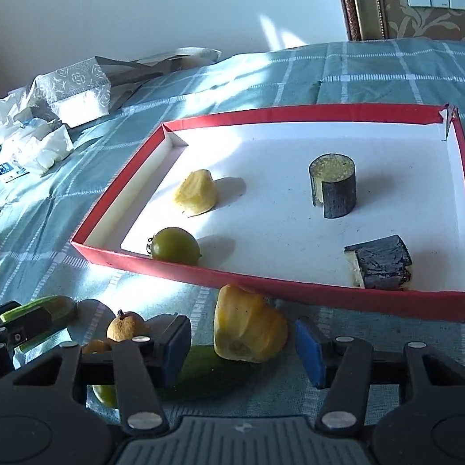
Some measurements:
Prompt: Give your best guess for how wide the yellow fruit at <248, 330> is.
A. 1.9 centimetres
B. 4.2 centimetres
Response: B.

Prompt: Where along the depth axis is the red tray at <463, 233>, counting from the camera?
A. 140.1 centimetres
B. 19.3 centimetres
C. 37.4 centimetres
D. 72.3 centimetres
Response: B.

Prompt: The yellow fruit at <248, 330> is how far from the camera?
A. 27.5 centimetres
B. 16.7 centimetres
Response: B.

